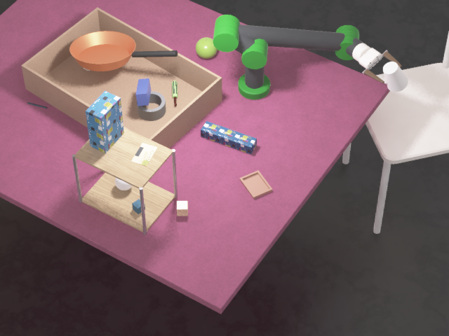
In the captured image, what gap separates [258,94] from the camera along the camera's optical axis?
4205 millimetres

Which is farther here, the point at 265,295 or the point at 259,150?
the point at 265,295

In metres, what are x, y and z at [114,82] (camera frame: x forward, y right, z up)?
(4.283, -0.403, 0.316)

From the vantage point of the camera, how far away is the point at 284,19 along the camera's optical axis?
5458 millimetres

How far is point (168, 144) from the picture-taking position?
4.052 m

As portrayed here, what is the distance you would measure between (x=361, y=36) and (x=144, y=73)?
1440mm

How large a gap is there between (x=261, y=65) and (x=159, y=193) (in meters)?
0.593

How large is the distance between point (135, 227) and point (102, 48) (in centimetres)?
79.6

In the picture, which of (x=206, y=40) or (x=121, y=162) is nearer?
(x=121, y=162)

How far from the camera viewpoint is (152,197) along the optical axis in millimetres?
3920

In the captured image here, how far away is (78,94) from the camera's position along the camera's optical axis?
4244 mm

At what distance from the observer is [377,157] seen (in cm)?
489.5

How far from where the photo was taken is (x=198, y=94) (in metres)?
4.242

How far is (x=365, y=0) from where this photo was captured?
5.544 meters

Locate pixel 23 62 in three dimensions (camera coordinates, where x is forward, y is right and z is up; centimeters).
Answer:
(435.7, -75.1, 39.5)

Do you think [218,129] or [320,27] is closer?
[218,129]

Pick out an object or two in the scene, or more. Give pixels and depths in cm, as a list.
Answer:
- cup (395, 77): 411.0 cm
- box (104, 122): 365.3 cm

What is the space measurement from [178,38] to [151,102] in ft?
1.175
